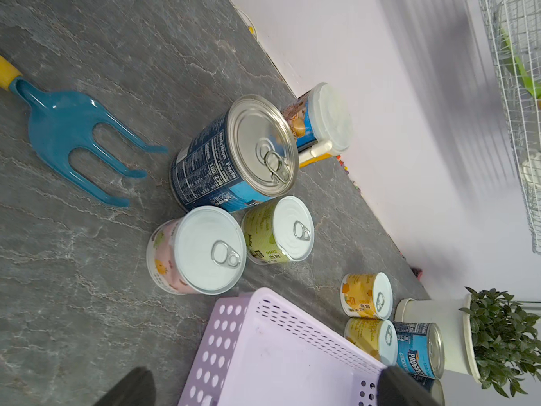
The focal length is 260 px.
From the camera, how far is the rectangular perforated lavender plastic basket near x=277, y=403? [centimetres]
I'd say 33.3 centimetres.
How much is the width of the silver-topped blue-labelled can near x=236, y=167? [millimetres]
79 millimetres, roughly.
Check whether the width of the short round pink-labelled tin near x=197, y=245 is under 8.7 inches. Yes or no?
yes
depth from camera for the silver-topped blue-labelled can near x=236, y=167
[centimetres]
Its depth is about 20.7 centimetres.
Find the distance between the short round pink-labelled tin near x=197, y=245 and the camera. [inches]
8.8 inches from the camera.
